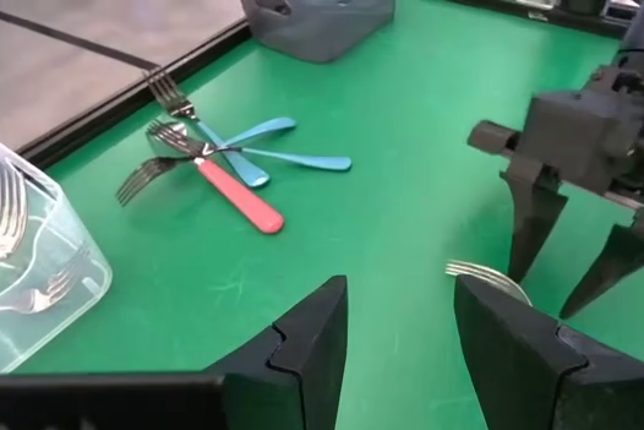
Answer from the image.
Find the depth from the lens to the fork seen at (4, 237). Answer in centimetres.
28 cm

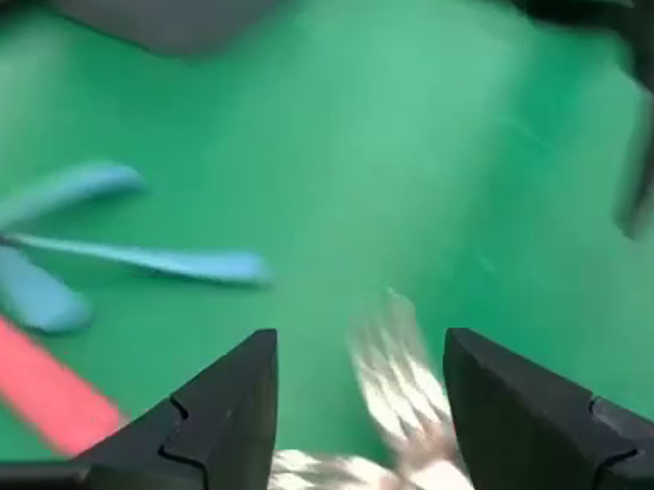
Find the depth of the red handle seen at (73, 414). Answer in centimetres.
17 cm

